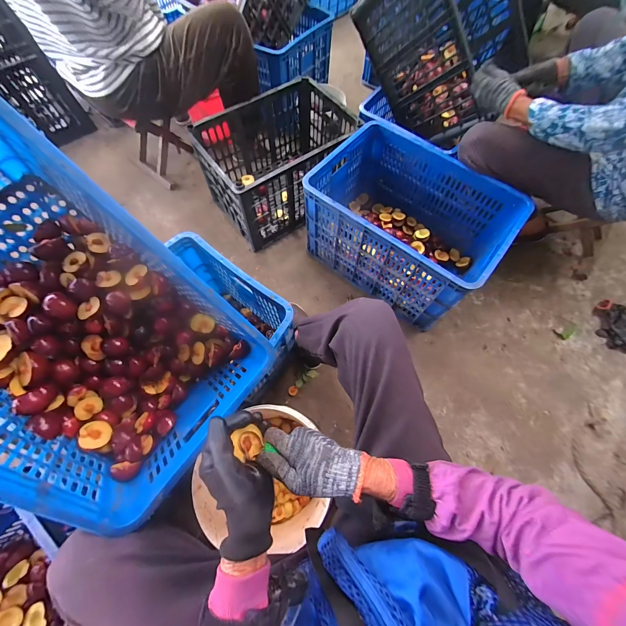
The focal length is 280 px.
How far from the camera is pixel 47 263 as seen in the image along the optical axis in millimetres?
529

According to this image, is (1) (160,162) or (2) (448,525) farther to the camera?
(1) (160,162)

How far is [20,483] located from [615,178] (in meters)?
1.346

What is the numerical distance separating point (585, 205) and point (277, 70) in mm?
1149

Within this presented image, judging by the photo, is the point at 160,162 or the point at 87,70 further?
the point at 160,162

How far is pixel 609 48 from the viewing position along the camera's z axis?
732mm

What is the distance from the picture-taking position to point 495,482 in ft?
1.081

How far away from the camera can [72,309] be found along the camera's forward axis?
0.515 m

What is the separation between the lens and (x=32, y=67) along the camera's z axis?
1088 millimetres

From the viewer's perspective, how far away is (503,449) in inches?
30.33

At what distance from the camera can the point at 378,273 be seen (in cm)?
85.8

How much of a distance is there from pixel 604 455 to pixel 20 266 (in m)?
1.447

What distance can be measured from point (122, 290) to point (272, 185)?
52.7 cm

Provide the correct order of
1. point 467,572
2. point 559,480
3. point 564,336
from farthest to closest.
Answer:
point 564,336
point 559,480
point 467,572

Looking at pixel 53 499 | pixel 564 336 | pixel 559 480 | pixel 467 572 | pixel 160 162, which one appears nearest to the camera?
pixel 467 572

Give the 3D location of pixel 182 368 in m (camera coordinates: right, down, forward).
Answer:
(-0.294, 0.125, 0.622)

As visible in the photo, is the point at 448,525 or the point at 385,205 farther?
the point at 385,205

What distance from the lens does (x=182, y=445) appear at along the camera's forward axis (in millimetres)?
495

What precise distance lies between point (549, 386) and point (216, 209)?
1295mm

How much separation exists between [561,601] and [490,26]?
145.5 cm

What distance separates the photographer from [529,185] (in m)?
1.003

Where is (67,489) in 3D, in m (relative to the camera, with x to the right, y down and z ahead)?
(-0.359, 0.259, 0.406)

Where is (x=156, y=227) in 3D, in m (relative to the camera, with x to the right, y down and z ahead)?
(-0.605, -0.333, 1.075)
